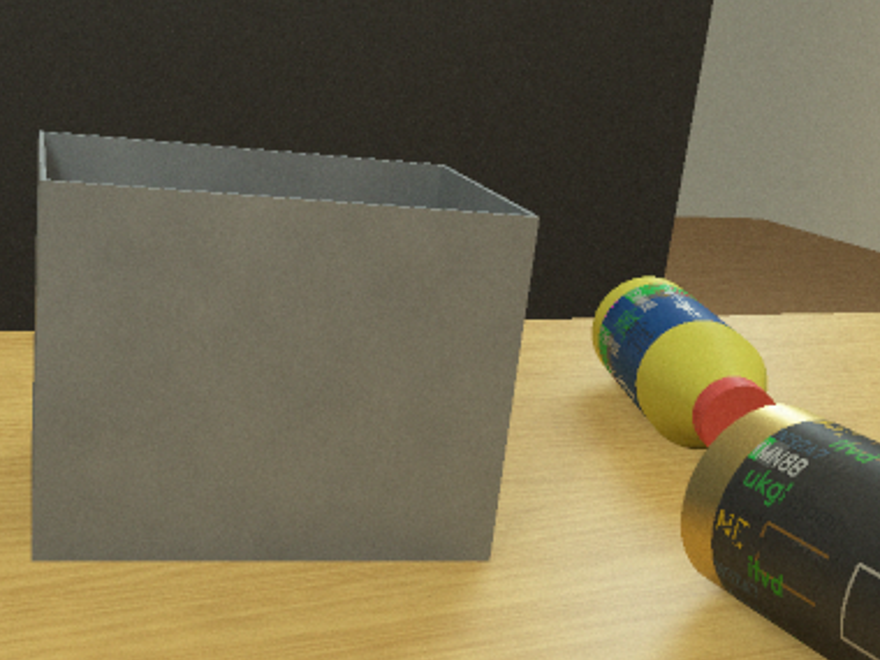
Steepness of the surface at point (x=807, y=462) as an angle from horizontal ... 35°
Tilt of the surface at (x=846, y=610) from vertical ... 4°
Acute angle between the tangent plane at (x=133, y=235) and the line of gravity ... 0°
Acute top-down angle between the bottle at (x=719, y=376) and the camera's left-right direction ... 83°
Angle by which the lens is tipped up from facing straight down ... 76°
